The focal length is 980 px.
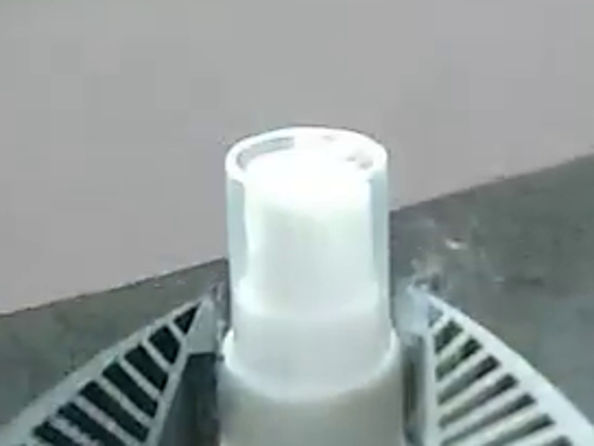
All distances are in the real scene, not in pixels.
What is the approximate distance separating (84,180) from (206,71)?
3.50 inches

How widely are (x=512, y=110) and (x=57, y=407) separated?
601 millimetres

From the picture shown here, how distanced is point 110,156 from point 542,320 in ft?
0.898

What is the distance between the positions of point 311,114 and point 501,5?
0.141m

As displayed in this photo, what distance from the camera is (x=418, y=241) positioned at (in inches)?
25.48

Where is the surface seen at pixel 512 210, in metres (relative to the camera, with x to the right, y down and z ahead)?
(0.147, -0.008, 0.683)

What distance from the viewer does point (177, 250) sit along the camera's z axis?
23.37 inches

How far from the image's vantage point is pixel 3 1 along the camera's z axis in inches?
17.61

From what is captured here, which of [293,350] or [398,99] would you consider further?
[398,99]

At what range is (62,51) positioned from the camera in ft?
1.568

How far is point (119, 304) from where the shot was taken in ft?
1.874

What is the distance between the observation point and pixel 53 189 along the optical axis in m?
0.523

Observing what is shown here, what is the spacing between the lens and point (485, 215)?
0.678 m

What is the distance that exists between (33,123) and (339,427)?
1.330 feet

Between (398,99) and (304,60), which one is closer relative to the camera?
(304,60)

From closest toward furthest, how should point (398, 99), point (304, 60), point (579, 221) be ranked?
point (304, 60) < point (398, 99) < point (579, 221)

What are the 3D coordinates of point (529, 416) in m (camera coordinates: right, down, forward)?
(0.024, 0.020, 0.104)

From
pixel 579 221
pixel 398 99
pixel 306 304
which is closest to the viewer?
pixel 306 304

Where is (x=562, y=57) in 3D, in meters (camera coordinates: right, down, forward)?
(0.180, -0.112, 0.672)

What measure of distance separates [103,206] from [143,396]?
44.1cm

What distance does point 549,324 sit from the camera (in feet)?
1.952

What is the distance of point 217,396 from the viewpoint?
0.126 m
